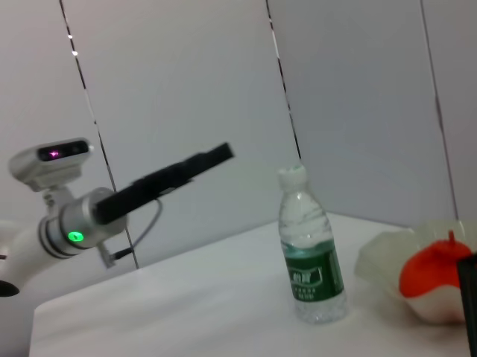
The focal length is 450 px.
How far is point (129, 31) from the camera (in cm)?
87.1
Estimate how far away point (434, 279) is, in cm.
44.9
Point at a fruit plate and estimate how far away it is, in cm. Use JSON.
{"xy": [380, 256], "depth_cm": 55.6}
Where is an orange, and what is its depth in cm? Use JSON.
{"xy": [434, 270], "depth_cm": 45.6}
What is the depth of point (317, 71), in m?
0.88
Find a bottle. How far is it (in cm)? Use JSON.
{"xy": [309, 256], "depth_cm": 49.6}
